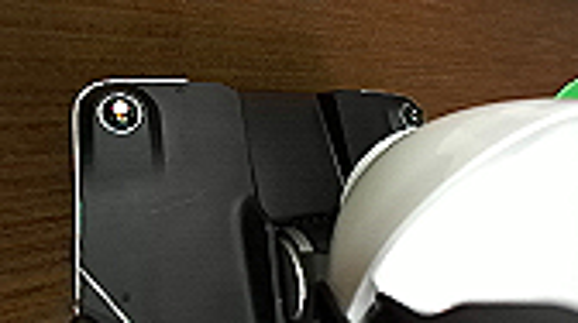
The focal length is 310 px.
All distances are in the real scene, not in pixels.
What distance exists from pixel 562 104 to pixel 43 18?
0.87m

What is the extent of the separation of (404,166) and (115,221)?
385 millimetres

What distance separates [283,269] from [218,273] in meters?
0.09

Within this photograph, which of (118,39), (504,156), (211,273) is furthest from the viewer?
(118,39)

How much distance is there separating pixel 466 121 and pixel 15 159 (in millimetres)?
754

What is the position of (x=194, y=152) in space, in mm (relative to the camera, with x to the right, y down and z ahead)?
(-137, -13, 453)

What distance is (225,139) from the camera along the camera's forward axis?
1.559 ft

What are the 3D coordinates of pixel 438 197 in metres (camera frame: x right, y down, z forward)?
(0.052, 0.012, 0.109)

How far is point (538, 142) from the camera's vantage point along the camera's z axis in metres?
0.12

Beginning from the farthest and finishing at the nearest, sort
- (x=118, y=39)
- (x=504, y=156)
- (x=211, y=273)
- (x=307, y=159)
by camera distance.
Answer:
(x=118, y=39) → (x=307, y=159) → (x=211, y=273) → (x=504, y=156)

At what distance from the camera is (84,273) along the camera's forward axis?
0.37 metres

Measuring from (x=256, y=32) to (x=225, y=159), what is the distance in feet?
1.71

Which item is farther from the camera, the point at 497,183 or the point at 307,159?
the point at 307,159

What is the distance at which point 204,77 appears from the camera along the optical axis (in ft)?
2.52

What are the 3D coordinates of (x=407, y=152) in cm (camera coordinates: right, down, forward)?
(5.3, -0.4, 14.1)

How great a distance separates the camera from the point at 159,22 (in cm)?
75.4

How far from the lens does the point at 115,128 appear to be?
41.8 centimetres

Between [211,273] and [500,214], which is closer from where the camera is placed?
[500,214]

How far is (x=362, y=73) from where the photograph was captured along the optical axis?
37.99 inches

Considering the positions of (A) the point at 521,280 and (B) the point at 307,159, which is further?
(B) the point at 307,159

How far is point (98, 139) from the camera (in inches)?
16.12

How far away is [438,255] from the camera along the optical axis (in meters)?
0.12

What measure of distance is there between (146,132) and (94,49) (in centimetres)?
39.9
